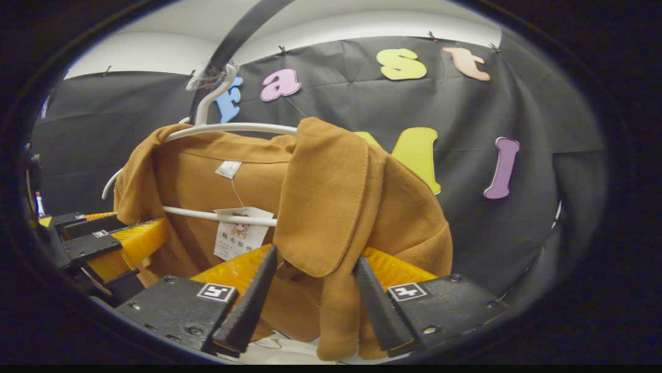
Prompt: Based on this photo, what's the distance between point 203,289 and point 331,278, in m? Just the number.
Response: 0.078

Prompt: Depth comparison between point 331,278 and point 243,237: which is farther?
Response: point 243,237

Prompt: Seen from the camera, which is farther off, point 203,289 or point 361,68?
Response: point 361,68

